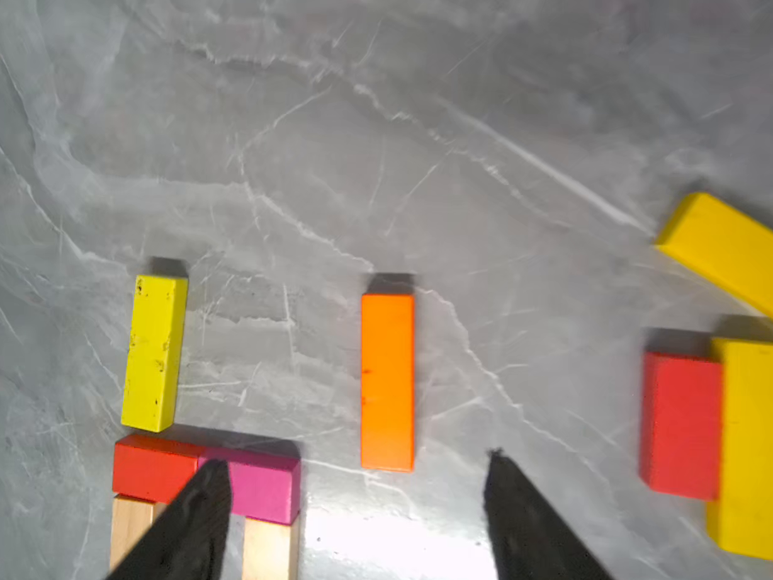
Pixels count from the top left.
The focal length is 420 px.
The pink block at (261, 483): how far in front of the fingers, along the direction the hand points in mm? Roughly is fine.
approx. 97 mm
how far ahead of the gripper tips is the orange block at (386, 383) along its axis
I need it in mm. Roughly is fine.
approx. 112 mm
Sideways distance, fingertips to the yellow block at (153, 353) in mm? Roughly is fine.
left 117 mm
How far is the red block at (153, 468) displaced sideways from the gripper fingers in mm? Roughly is fine.
left 115 mm
What is the lateral distance, with direction, from the gripper tips to the pink block at (261, 483) in mm? Roughly is fine.
left 46 mm
